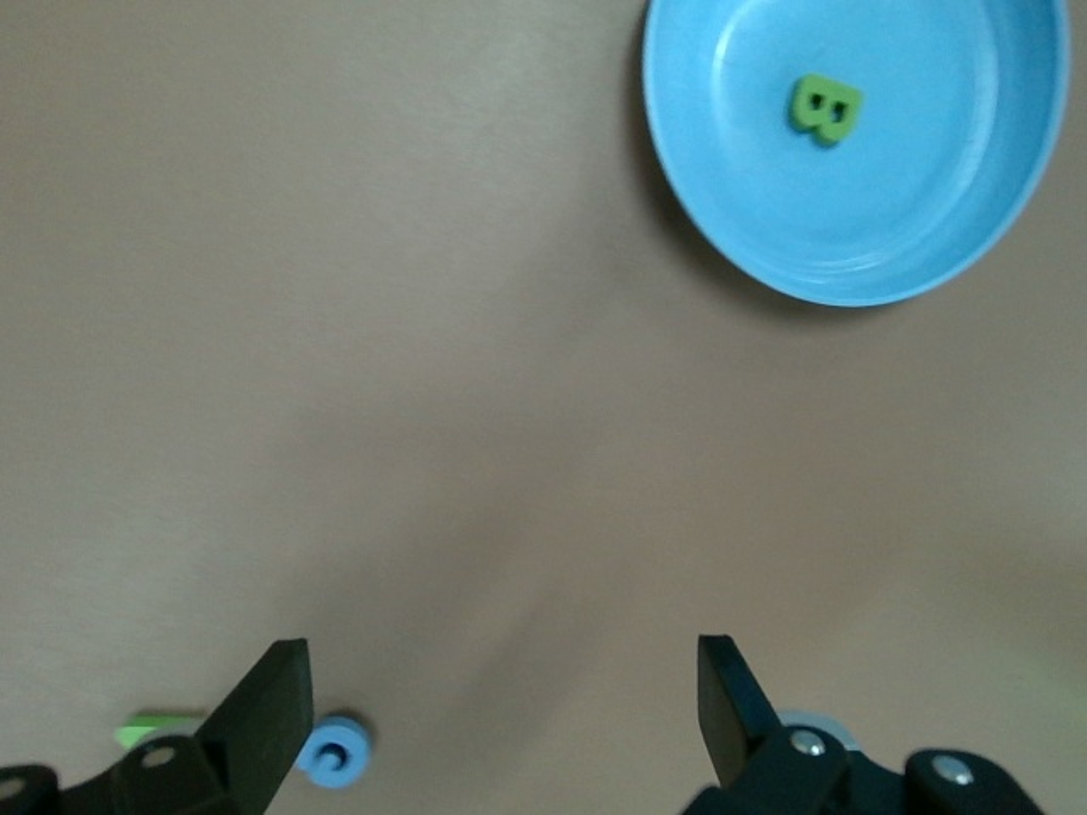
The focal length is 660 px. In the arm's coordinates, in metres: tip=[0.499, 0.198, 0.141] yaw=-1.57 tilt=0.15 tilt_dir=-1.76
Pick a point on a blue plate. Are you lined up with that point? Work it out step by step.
Blue plate: pixel (870, 219)
Spot straight below the gripper: (475, 495)
Gap right in the picture: about 0.190 m
Gap up in the picture: about 0.126 m
Picture right, in the arm's axes = (cos(yaw), sin(yaw)) = (cos(-1.57), sin(-1.57)) = (0.001, -1.000)
Picture up, in the arm's axes = (-sin(yaw), cos(yaw)) = (1.000, 0.001)
Move = gap right * picture right + gap up * picture up = 0.190 * (0.001, -1.000) + 0.126 * (1.000, 0.001) = (0.126, -0.190) m
New position = tip + move = (0.499, 0.198) + (0.126, -0.190) = (0.625, 0.008) m
Distance to move = sqrt(0.126^2 + (-0.190)^2) = 0.228 m
Lined up (within 0.02 m)? 0.228 >= 0.02, so no
